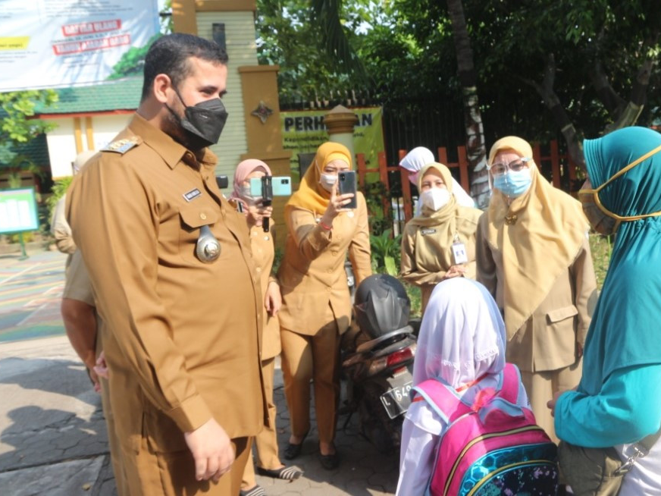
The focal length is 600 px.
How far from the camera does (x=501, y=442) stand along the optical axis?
1.86 metres

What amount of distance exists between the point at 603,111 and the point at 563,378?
8.65 meters

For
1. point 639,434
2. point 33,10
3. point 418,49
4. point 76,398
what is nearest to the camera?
point 639,434

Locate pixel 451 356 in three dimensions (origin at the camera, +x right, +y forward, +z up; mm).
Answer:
(415, 2051, -373)

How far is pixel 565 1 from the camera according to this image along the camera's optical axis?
698cm

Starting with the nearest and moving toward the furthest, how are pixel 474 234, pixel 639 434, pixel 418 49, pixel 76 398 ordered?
pixel 639 434, pixel 474 234, pixel 76 398, pixel 418 49

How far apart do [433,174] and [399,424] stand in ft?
5.26

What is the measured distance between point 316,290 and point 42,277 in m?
9.62

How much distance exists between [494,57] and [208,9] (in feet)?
13.6

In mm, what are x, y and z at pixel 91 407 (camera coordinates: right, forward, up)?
(-1921, 4909, -1284)

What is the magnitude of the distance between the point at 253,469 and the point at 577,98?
8.95 m

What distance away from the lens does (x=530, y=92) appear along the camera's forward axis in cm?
988

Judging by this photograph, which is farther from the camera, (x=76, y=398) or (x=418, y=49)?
(x=418, y=49)

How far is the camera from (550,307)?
2.89m

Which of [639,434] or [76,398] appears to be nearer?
[639,434]

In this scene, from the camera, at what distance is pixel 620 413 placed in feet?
4.85

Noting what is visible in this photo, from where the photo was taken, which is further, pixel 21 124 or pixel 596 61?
pixel 21 124

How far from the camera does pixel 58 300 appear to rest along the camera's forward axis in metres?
9.33

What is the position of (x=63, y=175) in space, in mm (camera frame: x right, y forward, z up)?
(-7477, 17126, 2028)

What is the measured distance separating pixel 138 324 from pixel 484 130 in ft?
30.9

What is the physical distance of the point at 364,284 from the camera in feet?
11.1

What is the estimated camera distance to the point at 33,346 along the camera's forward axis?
6669 mm

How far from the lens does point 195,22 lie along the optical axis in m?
8.51
